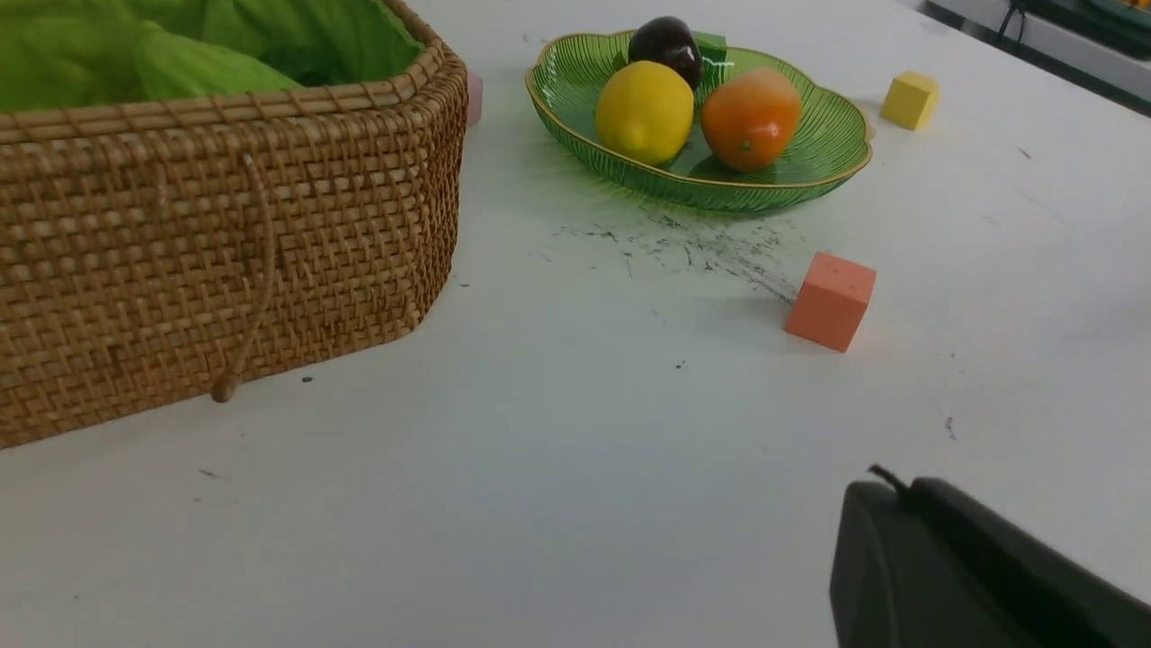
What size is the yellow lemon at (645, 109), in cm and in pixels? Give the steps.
Actual span: about 6.6 cm
Endpoints: (630, 157), (661, 64)
Span in the image = sqrt((661 - 630)^2 + (157 - 64)^2) = 98 px
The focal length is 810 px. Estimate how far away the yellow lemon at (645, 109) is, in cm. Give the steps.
Depth = focal length * actual span / span in the image = 810 * 6.6 / 98 = 54.6 cm
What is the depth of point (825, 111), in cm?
60.3
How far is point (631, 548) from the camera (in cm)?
32.4
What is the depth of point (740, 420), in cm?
39.0
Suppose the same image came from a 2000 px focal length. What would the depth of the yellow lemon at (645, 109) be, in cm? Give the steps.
Depth = focal length * actual span / span in the image = 2000 * 6.6 / 98 = 134.7 cm
